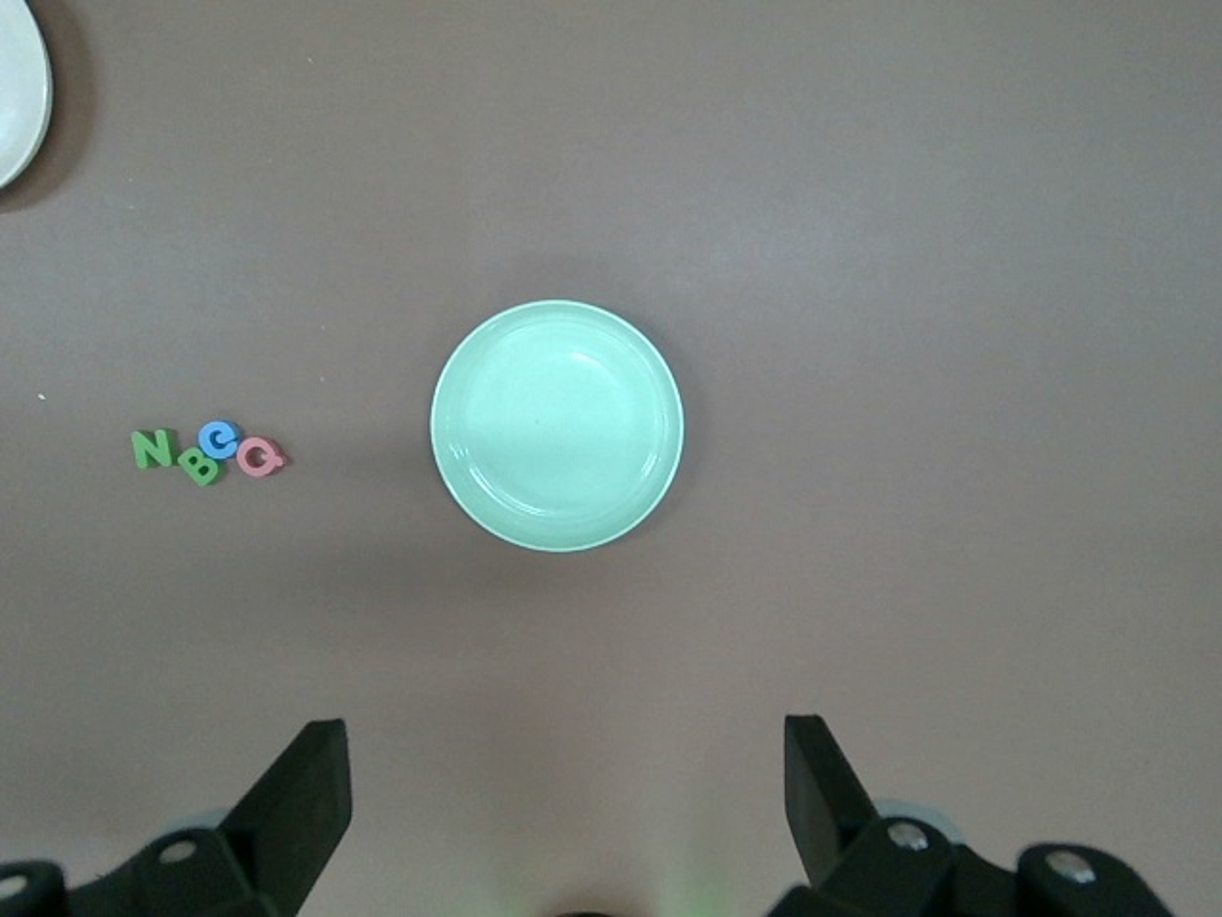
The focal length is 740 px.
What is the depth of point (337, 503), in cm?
62.0
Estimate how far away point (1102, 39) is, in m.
0.546
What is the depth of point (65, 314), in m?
0.599
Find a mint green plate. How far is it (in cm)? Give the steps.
Pixel: (558, 409)
Edge pixels: (557, 300), (557, 551)
Apparent size = 551 - 300 = 251 px
Physical size ≈ 19.9 cm
Depth = focal length × physical size / apparent size = 740 × 19.9 / 251 = 58.7 cm
